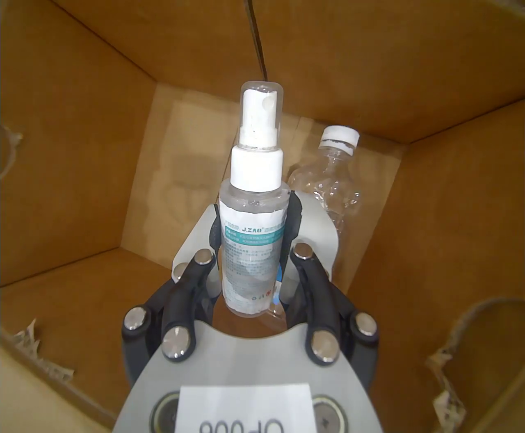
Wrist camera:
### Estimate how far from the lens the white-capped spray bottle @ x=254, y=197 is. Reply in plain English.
It's roughly 9.1 centimeters from the lens.

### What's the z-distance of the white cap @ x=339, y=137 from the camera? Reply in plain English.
I'd estimate 15.4 centimeters.

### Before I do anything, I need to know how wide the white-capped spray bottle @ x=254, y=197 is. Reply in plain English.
Somewhere near 3.4 centimeters.

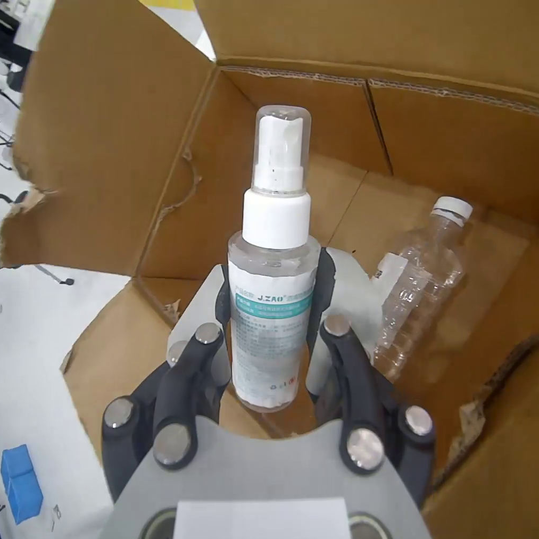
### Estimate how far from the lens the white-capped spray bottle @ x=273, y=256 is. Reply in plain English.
It's roughly 9.4 centimeters from the lens.

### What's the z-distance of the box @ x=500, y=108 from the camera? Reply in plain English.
I'd estimate 11.7 centimeters.

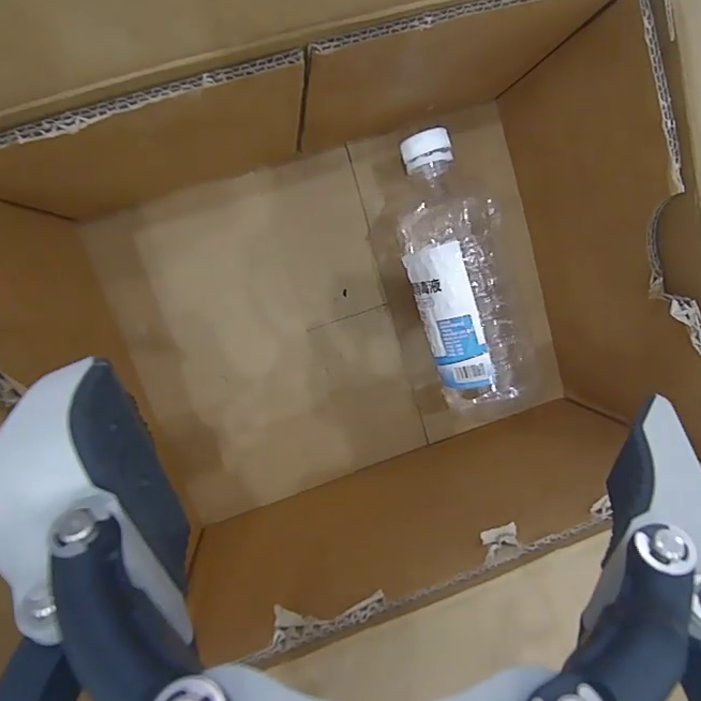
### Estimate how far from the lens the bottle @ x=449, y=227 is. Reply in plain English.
It's roughly 30.9 centimeters from the lens.

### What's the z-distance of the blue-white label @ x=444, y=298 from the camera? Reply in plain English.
I'd estimate 31.1 centimeters.

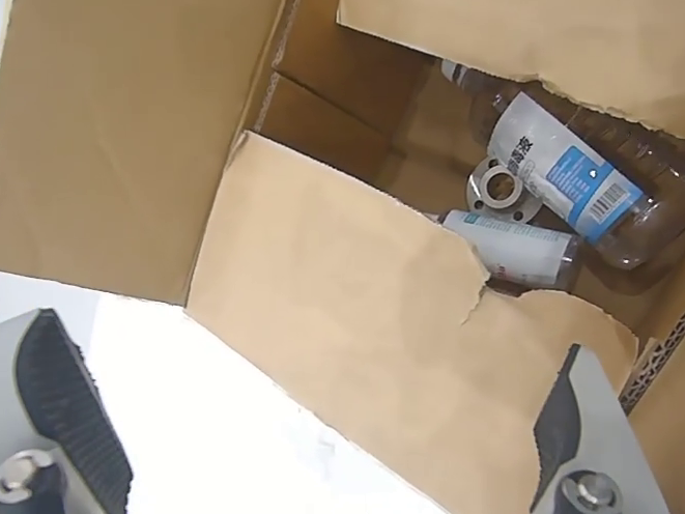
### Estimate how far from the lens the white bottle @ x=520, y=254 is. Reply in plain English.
It's roughly 32.6 centimeters from the lens.

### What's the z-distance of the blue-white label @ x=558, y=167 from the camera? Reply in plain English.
I'd estimate 28.8 centimeters.

